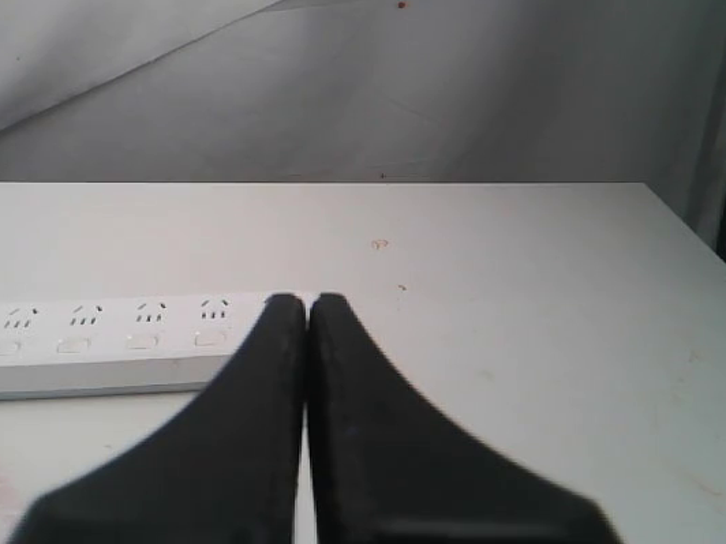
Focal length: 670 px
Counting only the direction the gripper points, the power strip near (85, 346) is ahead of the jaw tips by 9.8 in.
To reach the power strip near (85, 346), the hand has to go left.
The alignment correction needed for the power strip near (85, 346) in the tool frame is 5.0 in to the left and 6.2 in down.
